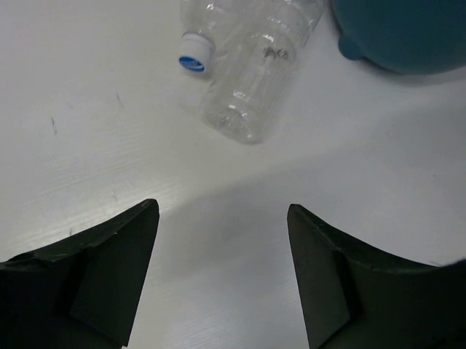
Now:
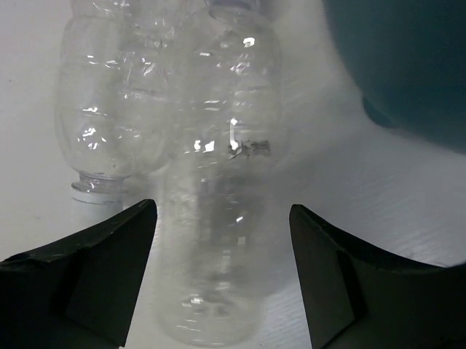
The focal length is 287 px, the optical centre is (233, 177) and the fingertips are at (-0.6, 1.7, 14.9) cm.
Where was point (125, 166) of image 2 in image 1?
[213, 33]
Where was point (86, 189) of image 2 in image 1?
[195, 32]
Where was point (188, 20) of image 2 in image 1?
out of view
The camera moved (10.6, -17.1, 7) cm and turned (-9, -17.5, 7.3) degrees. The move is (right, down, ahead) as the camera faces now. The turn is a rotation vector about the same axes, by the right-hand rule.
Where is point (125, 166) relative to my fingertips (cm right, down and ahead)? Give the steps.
In image 1: (213, 33)
Lens distortion: small
Without the rotation = (213, 33) rotated by (9, 17.5, -7.3) degrees = (281, -34)
Shift in y = -34 − 166 = -200 px
Pixels from centre = -34 − 177 = -211 px
Depth = (focal length × move down − pixels from centre × move ahead) / shift = (287 × (-17.1) − (-211) × 7) / (-200) = (-4907.7 − (-1477)) / (-200) = -3430.7 / (-200) = 17.2 cm
Right of the camera = (x − centre x) × depth / focal length = (125 − 233) × 17.2 / 287 = -6.5 cm
Down from the camera = (y − centre y) × depth / focal length = (166 − 177) × 17.2 / 287 = -0.7 cm
From the fingertips = (right, down, depth) − fingertips = (-6.5, -0.7, 17.2) − (-0.6, 1.7, 14.9) = (-5.9, -2.4, 2.3) cm
Between the fingers? no
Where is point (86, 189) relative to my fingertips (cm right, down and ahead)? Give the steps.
In image 1: (195, 32)
Lens distortion: small
Without the rotation = (195, 32) rotated by (9, 17.5, -7.3) degrees = (261, -28)
Shift in y = -28 − 189 = -217 px
Pixels from centre = -28 − 177 = -205 px
Depth = (focal length × move down − pixels from centre × move ahead) / shift = (287 × (-17.1) − (-205) × 7) / (-217) = (-4907.7 − (-1435)) / (-217) = -3472.7 / (-217) = 16.0 cm
Right of the camera = (x − centre x) × depth / focal length = (86 − 233) × 16.0 / 287 = -8.2 cm
Down from the camera = (y − centre y) × depth / focal length = (189 − 177) × 16.0 / 287 = 0.7 cm
From the fingertips = (right, down, depth) − fingertips = (-8.2, 0.7, 16.0) − (-0.6, 1.7, 14.9) = (-7.6, -1.0, 1.1) cm
Between the fingers? no
